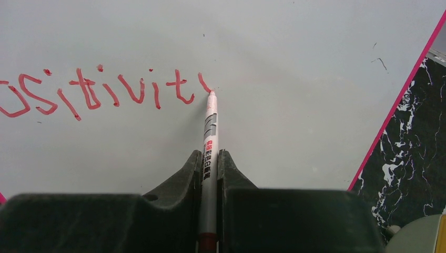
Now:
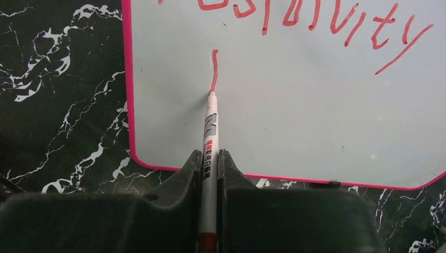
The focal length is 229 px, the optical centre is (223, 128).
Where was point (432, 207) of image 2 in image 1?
[373, 208]
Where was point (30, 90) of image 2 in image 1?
out of view
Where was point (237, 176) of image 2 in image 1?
on the gripper
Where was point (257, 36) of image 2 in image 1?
[74, 122]
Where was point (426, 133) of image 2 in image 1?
[302, 151]
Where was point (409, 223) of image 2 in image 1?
hidden
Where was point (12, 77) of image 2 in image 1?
out of view
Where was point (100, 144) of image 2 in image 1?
hidden
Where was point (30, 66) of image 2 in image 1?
out of view
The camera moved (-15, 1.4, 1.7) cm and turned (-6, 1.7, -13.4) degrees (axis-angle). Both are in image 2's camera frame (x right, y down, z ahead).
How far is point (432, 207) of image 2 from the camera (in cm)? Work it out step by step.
Match in image 1: (373, 208)
Lens distortion: small
Without the rotation = (373, 208) rotated by (6, -1.7, 13.4) degrees = (340, 211)
Parallax in x = 340 - 432 = -92 px
Pixels from centre = 340 - 223 = 117 px
Depth = (focal length · move right - pixels from centre · move ahead) / parallax = (229 · (-15) - 117 · 1.7) / (-92) = (-3435 - 198.9) / (-92) = -3633.9 / (-92) = 39.5 cm
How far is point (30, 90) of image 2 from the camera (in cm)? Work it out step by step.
Match in image 1: out of view, so can't triangulate
Estimated depth ≈ 26.6 cm
